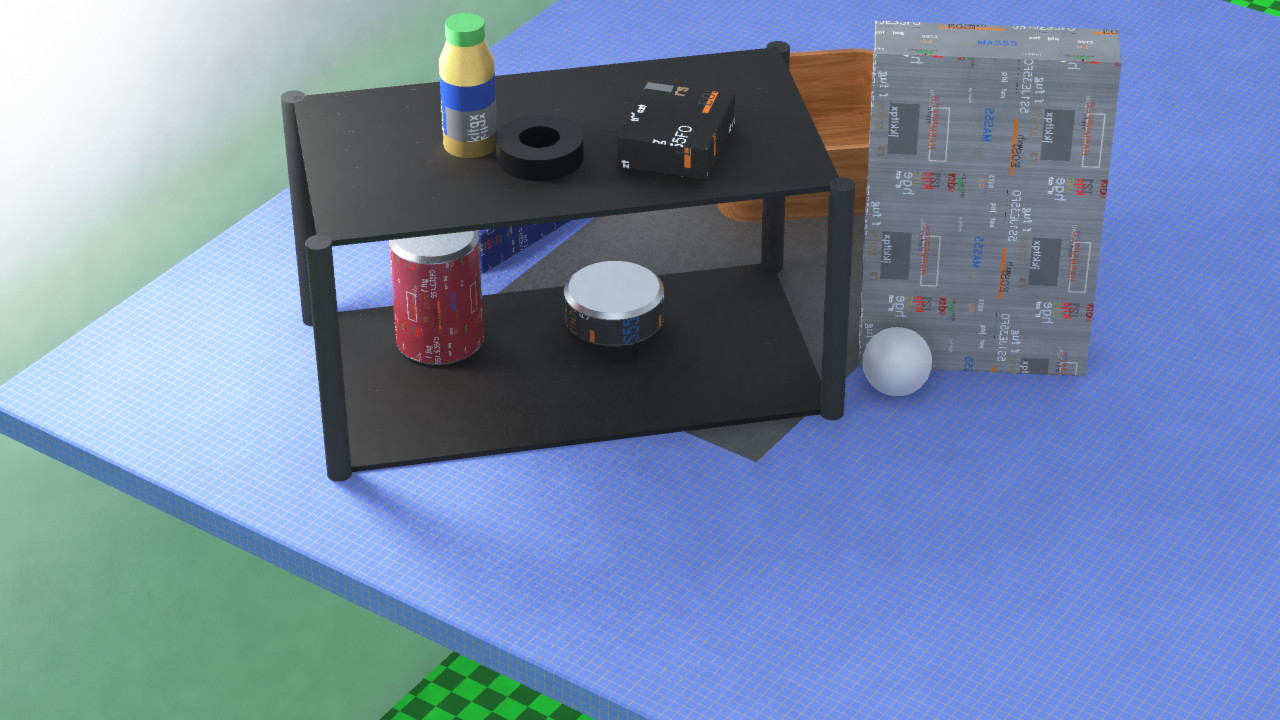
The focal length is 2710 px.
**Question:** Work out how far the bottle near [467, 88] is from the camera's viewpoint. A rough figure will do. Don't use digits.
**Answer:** two hundred eight centimetres

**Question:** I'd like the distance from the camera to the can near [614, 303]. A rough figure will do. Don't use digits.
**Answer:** two hundred twenty-seven centimetres

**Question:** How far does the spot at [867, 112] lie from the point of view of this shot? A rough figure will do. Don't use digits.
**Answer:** two hundred fifty-eight centimetres

